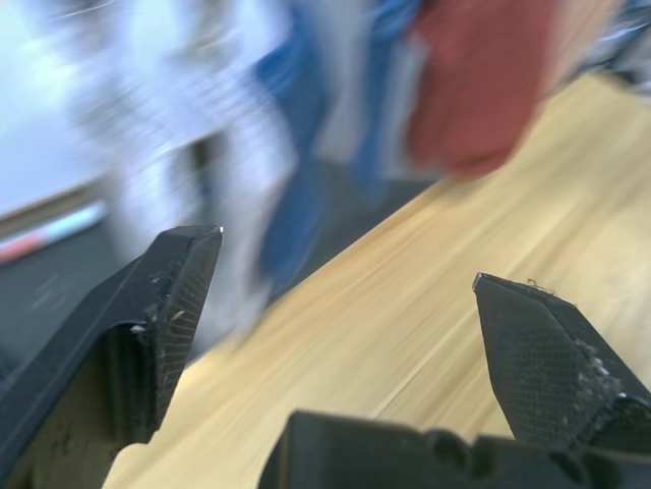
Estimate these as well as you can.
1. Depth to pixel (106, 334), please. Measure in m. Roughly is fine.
Around 0.06 m.
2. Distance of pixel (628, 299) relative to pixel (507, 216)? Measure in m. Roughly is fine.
Looks like 0.12 m.
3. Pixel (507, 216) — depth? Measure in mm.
The camera is 370 mm from pixel (507, 216).
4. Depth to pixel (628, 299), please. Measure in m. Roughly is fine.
Looks like 0.32 m.
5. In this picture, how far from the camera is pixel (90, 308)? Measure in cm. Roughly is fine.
6 cm.
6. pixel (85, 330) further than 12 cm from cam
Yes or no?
No
